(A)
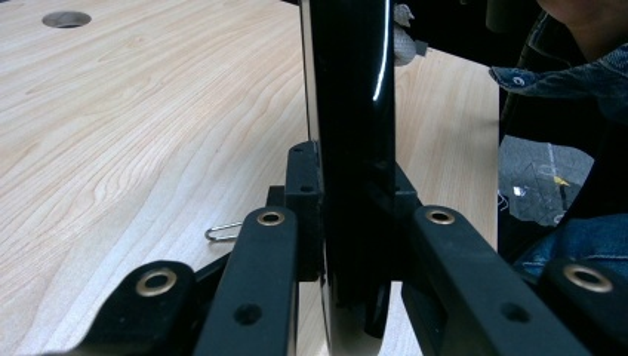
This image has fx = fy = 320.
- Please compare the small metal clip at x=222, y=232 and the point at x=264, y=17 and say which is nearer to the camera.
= small metal clip at x=222, y=232
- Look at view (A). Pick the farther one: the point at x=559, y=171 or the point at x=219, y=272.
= point at x=559, y=171
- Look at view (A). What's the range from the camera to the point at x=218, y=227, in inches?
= 8.7
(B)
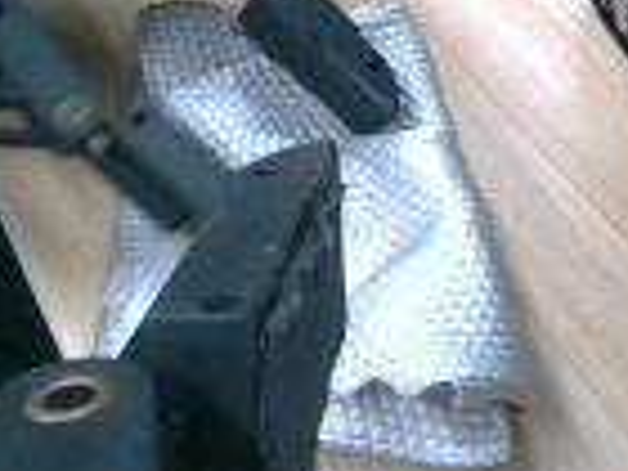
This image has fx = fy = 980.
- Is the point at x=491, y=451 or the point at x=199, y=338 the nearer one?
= point at x=199, y=338
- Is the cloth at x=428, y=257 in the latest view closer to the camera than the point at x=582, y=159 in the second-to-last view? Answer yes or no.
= yes
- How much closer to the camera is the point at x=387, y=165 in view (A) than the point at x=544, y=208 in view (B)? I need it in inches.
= 5.3
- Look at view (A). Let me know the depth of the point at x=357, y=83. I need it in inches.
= 2.5
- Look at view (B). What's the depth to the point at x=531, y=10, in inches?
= 9.3
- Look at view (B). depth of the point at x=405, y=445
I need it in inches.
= 7.2
